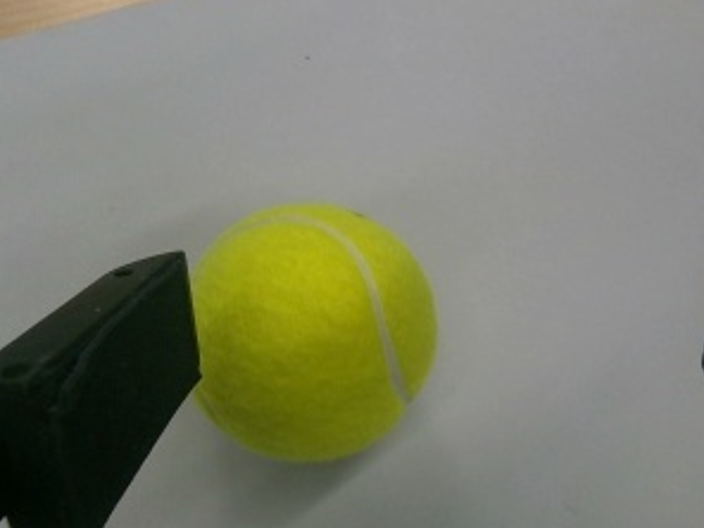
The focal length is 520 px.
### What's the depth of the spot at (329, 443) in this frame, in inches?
About 5 in from the camera.

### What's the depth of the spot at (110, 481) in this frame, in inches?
About 3 in from the camera.

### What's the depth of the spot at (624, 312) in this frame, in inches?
About 8 in from the camera.

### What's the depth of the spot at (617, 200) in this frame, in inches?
About 9 in from the camera.

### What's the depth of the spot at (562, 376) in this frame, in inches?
About 7 in from the camera.

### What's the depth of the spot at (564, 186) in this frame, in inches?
About 9 in from the camera.

